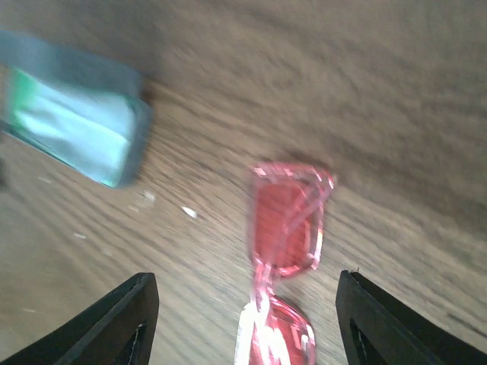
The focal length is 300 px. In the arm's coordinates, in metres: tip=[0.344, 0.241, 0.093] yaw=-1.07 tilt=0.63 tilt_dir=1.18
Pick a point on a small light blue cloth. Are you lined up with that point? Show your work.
Small light blue cloth: pixel (77, 108)
Where the gripper would land, going straight down: (305, 248)
Error right in the picture ≈ -0.186 m
Error up in the picture ≈ 0.100 m
Picture right, in the arm's axes = (cos(yaw), sin(yaw)) = (cos(-1.07), sin(-1.07)) = (0.480, -0.877)
Picture up, in the arm's axes = (-sin(yaw), cos(yaw)) = (0.877, 0.480)
Move = error right × picture right + error up × picture up = -0.186 × (0.480, -0.877) + 0.100 × (0.877, 0.480) = (-0.002, 0.211) m
Target = tip + move = (0.344, 0.241) + (-0.002, 0.211) = (0.342, 0.452) m
Distance to move = √((-0.002)² + 0.211²) = 0.211 m
Lined up (within 0.02 m)? 0.211 ≥ 0.02, so no
